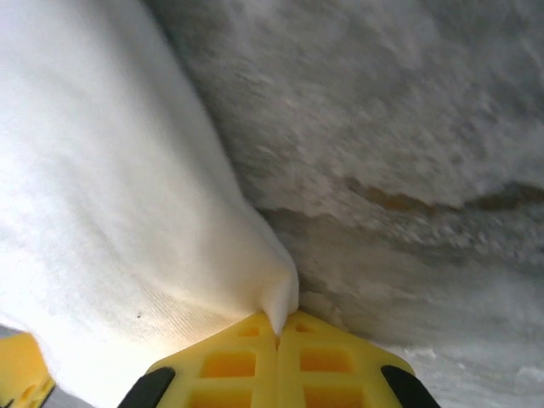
How far into the scene is point x=97, y=154, counting from the camera? Tell me briefly.
From the viewpoint of this photo, point x=97, y=154 is 87 millimetres away.
How far into the scene is point x=28, y=348, counting from the camera? Tell me briefly.
From the viewpoint of this photo, point x=28, y=348 is 181 millimetres away.
How far into the scene is point x=286, y=132, counting from the camera? Tell me briefly.
From the viewpoint of this photo, point x=286, y=132 is 66 millimetres away.
How far into the scene is point x=231, y=370, counting from the camera? Tell me briefly.
From the viewpoint of this photo, point x=231, y=370 is 73 millimetres away.
How far into the scene is point x=148, y=150, counting from the camera? Tell me briefly.
From the viewpoint of this photo, point x=148, y=150 is 78 millimetres away.
How far into the scene is point x=132, y=178, counting from the camera? Tell me briefly.
From the viewpoint of this photo, point x=132, y=178 is 86 millimetres away.
